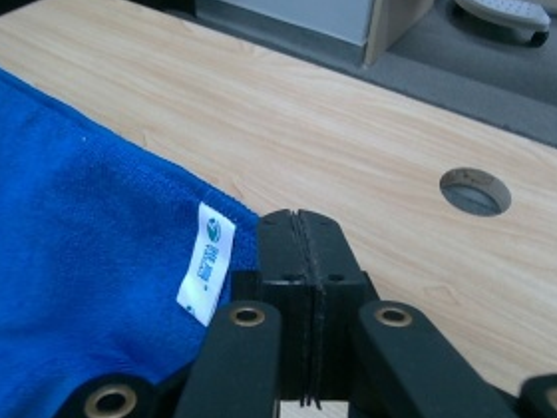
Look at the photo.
How far does the camera sit from pixel (180, 22) (inches)?
Approximately 19.4 inches

Please estimate how far pixel (546, 287) lies from pixel (277, 146). Use inches.
Approximately 8.2 inches

the depth at pixel (546, 287) (inches)?
Approximately 10.6 inches

